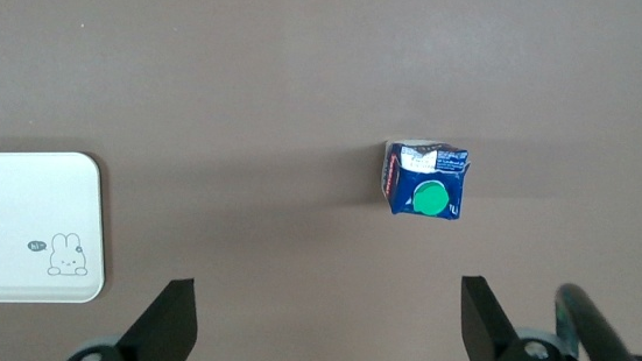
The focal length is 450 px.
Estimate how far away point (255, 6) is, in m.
0.623
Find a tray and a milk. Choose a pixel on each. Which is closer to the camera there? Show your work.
Tray: at (41, 229), depth ≈ 65.0 cm
Milk: at (424, 184), depth ≈ 42.8 cm
Compare the depths: 42.8 < 65.0
Closer: milk
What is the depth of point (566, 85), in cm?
61.3
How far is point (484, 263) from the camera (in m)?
0.635
